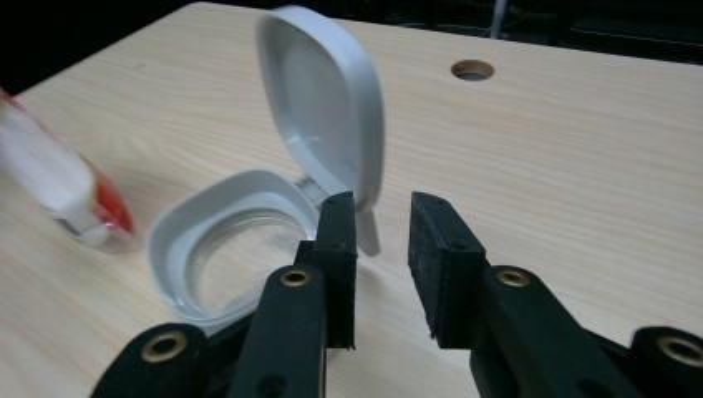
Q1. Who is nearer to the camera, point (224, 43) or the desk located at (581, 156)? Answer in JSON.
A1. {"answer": "desk located at (581, 156)"}

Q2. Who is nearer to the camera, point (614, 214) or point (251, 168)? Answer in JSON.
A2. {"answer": "point (614, 214)"}

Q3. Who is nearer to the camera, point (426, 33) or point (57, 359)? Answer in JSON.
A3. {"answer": "point (57, 359)"}

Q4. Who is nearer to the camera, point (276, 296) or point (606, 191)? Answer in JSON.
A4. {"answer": "point (276, 296)"}

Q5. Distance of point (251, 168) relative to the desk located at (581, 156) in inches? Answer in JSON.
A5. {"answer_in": 11.7}

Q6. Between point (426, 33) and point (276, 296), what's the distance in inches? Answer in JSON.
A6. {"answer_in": 19.8}

